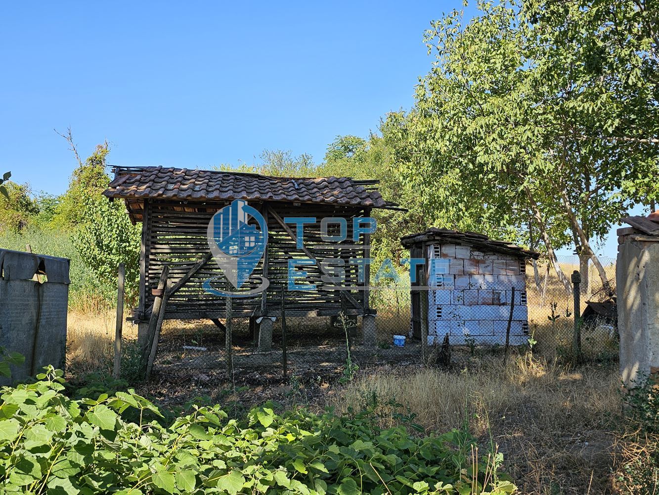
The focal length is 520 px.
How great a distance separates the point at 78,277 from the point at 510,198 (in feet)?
46.5

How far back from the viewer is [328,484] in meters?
2.82

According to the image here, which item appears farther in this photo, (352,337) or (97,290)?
(97,290)

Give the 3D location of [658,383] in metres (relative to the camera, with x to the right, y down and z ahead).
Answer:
(3.27, 1.36, 5.21)

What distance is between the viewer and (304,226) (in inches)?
467

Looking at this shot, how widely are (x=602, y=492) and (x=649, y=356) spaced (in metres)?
2.02

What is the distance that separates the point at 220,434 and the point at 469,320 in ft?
29.4

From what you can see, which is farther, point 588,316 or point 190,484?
point 588,316

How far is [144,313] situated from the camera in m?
10.5

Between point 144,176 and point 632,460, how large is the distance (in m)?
10.1

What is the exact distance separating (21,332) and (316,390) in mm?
3702

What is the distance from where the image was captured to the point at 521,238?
19.6 m

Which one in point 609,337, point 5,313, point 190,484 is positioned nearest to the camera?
point 190,484

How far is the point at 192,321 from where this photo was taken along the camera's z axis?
15.1m

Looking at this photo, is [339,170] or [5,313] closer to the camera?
[5,313]

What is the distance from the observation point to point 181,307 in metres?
11.1

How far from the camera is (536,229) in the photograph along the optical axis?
64.2 feet

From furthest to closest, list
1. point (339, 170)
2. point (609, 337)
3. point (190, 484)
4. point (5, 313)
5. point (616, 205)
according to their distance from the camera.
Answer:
1. point (339, 170)
2. point (616, 205)
3. point (609, 337)
4. point (5, 313)
5. point (190, 484)

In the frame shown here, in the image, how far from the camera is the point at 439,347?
914cm

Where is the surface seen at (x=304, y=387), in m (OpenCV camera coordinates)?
(-0.34, 1.91, 7.12)

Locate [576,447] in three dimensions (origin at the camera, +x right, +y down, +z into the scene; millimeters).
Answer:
(2218, 1793, 4703)

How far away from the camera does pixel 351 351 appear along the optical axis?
35.6 ft

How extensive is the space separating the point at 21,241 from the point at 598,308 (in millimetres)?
20406
